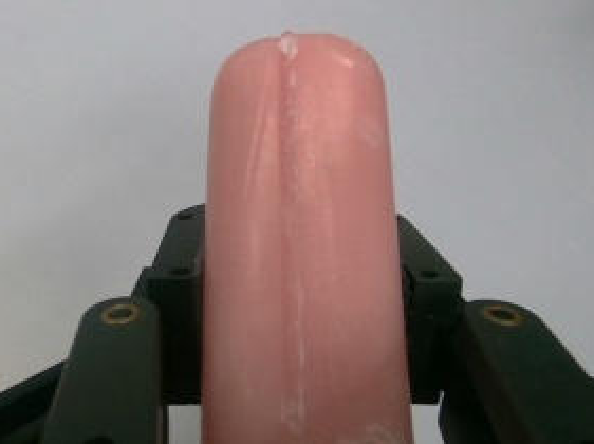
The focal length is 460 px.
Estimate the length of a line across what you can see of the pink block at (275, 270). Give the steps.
Actual size ~ 3.3 cm
Opposite edges: (206, 270), (398, 270)
Size in pixels = 398 - 206 = 192 px
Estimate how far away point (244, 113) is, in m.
0.082
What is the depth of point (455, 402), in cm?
7.8
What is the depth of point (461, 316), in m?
0.077
